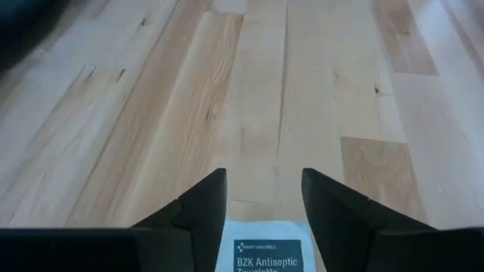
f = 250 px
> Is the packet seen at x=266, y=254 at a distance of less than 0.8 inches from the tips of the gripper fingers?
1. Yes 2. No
2
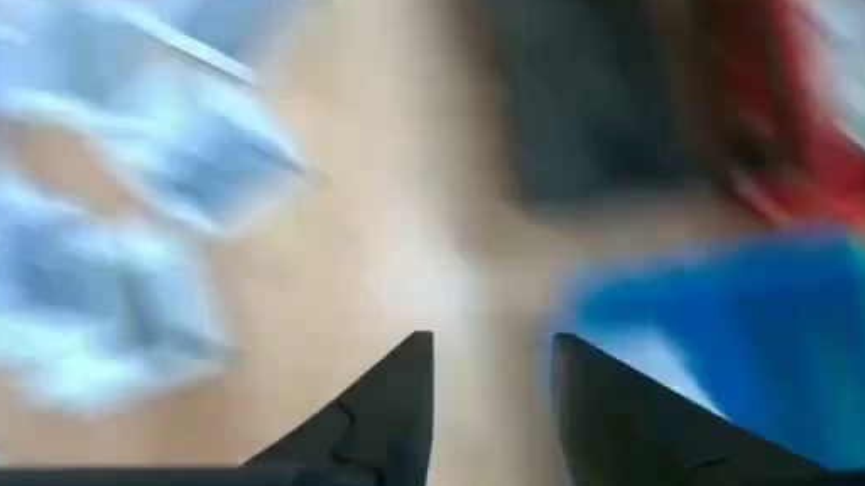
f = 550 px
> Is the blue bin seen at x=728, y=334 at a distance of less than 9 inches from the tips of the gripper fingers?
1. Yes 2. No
1
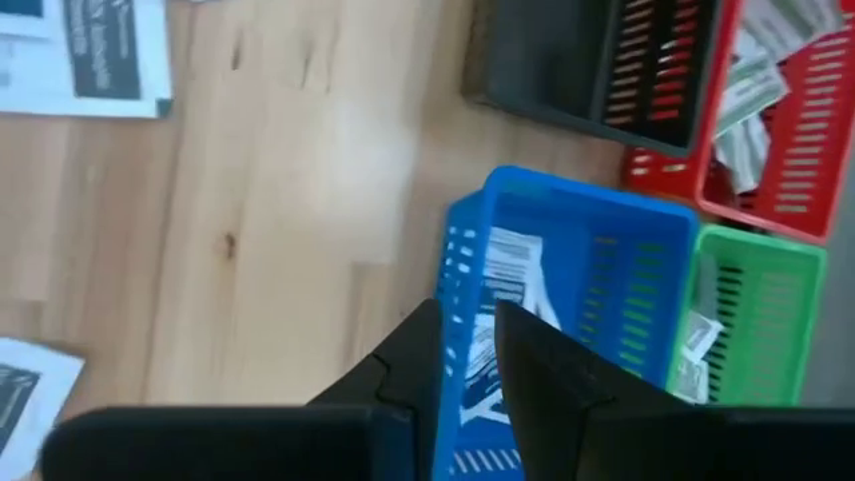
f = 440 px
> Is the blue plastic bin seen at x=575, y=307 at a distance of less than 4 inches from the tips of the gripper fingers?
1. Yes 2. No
2
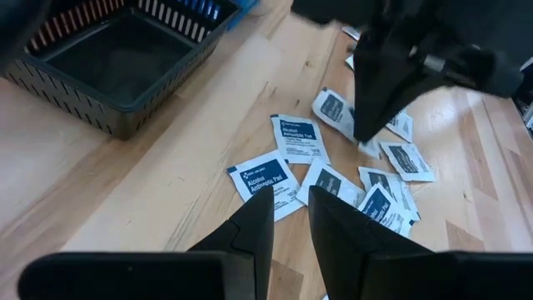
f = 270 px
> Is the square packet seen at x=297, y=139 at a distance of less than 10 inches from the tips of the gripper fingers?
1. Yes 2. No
1
